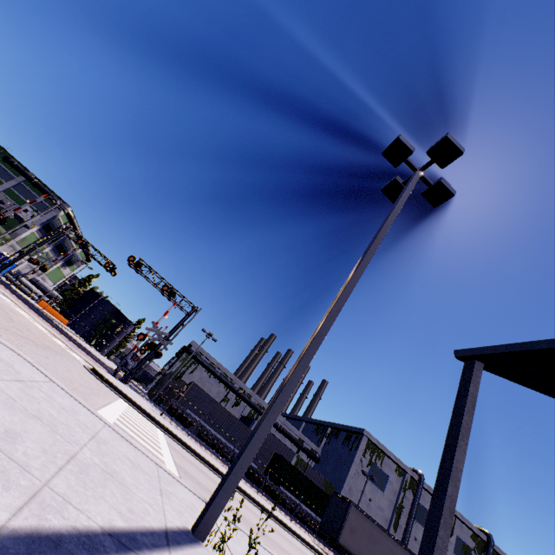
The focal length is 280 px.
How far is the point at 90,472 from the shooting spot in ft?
9.31

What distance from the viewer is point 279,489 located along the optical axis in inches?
1198

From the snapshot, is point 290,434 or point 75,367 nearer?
point 75,367

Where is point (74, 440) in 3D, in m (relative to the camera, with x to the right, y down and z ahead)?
(-2.40, 1.93, 3.28)

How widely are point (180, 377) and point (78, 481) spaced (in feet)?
159

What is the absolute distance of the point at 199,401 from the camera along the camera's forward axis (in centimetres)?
3044

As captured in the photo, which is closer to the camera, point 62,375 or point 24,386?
point 24,386

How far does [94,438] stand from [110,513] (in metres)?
1.99

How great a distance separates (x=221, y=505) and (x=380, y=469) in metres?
52.9

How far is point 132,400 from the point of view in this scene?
15.2 meters

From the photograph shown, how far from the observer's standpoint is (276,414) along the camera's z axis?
4266 mm

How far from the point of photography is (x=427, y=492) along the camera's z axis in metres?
46.8

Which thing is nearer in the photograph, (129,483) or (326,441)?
(129,483)

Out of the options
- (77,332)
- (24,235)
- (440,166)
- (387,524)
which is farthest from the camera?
(77,332)

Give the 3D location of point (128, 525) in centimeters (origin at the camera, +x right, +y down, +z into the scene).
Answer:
(-130, 217, 243)

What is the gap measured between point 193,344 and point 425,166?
4655 cm

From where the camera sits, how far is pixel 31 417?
9.76 ft

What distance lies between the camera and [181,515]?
3736mm

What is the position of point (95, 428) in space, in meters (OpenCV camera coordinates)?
(-2.91, 2.42, 4.45)

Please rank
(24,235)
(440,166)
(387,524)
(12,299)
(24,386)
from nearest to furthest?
(24,386) < (440,166) < (12,299) < (387,524) < (24,235)

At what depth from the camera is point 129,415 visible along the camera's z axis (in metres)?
11.2

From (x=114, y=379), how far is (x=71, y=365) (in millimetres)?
8940

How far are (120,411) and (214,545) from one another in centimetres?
887
